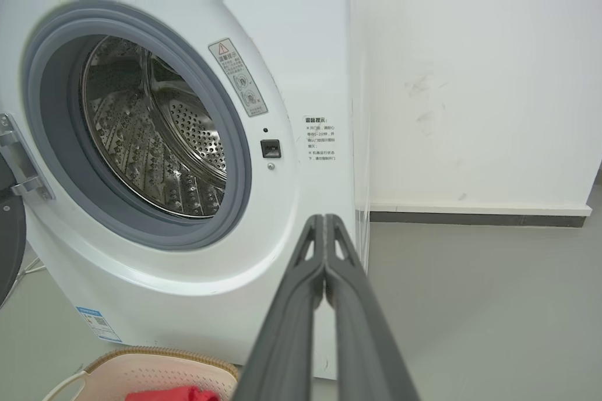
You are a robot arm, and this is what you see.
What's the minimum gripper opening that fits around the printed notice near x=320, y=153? 0.031 m
